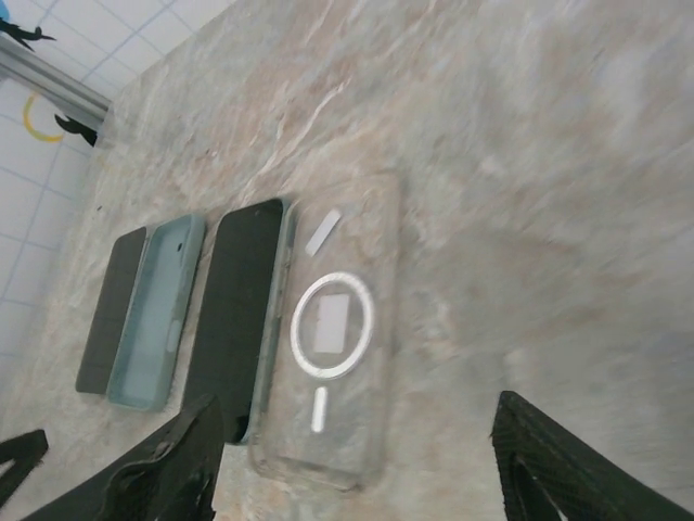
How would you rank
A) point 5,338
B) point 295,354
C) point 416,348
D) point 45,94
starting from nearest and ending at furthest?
point 416,348
point 295,354
point 5,338
point 45,94

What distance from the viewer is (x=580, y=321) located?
15.0 centimetres

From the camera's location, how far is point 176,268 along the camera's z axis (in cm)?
33.4

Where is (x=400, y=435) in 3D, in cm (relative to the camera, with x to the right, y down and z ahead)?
(2.1, 7.3, 17.7)

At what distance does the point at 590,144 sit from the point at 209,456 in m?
0.17

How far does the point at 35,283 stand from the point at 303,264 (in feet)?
1.80

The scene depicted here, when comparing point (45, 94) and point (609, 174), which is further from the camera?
point (45, 94)

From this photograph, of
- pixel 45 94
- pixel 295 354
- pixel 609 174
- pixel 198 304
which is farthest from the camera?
pixel 45 94

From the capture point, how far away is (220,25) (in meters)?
0.47

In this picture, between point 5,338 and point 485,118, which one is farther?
point 5,338

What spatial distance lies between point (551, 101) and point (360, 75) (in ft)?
0.44

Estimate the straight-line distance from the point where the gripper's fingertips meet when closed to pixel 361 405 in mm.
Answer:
103

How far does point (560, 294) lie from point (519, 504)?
0.10 meters

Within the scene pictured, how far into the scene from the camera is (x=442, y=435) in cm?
16.6

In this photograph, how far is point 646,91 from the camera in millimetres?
162

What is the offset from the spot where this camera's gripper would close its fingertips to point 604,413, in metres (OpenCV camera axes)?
(0.080, 0.014, 0.041)

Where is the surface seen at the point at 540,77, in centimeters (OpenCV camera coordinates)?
(8.7, -8.4, 19.3)

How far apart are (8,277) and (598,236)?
70.4 cm

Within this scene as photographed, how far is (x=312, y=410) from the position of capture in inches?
8.24

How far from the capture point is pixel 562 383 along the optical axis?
0.15 m

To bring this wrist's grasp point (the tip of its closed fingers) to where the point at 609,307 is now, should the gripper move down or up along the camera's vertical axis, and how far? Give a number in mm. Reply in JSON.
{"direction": "up", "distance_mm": 19}

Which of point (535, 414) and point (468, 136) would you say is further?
point (468, 136)

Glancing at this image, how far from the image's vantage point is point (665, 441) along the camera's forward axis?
125 mm

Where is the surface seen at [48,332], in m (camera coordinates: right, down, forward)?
(-0.344, 0.081, 0.477)

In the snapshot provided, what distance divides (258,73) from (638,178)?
1.037 ft

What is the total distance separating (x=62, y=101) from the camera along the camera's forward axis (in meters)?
0.65

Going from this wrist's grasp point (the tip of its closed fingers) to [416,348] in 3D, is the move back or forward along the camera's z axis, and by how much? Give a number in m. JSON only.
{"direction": "forward", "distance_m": 0.091}
